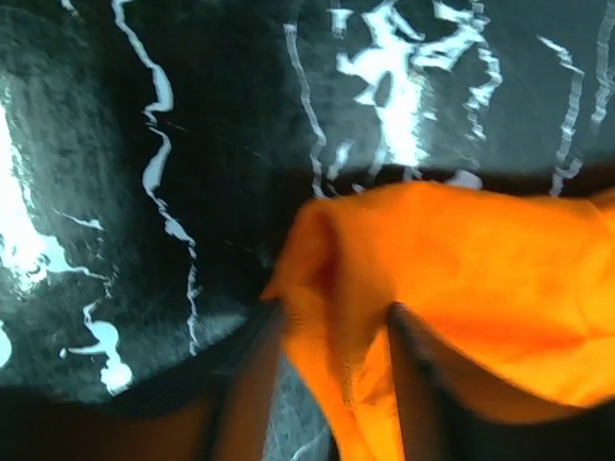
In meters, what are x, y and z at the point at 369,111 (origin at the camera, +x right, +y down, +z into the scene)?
(0.018, -0.033, 0.135)

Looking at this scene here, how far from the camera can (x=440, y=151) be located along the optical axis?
0.483ft

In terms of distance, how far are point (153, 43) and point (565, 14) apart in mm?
119

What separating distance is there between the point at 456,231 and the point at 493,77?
48 mm

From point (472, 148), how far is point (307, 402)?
0.354ft

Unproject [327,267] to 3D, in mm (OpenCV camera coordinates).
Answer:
(6, 11, 141)

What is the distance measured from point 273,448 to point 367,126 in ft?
0.41

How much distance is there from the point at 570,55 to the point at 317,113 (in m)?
0.09

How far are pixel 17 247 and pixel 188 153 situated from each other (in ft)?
0.16

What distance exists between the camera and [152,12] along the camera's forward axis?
0.360 feet

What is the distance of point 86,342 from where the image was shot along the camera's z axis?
13.8cm

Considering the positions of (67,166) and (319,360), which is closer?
(67,166)

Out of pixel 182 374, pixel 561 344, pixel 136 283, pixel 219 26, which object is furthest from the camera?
pixel 561 344

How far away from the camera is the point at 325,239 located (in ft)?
0.45

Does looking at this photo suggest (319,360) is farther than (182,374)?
Yes

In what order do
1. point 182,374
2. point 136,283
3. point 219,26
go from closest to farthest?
point 182,374 → point 219,26 → point 136,283

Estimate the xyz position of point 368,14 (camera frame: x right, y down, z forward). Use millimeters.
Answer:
(16, -56, 124)

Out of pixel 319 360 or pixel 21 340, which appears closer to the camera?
pixel 21 340

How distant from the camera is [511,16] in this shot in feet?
0.45

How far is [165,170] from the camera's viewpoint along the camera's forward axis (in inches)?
4.90

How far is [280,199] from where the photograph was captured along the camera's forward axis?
137mm

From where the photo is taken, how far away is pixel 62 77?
4.32 inches

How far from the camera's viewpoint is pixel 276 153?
0.13 metres
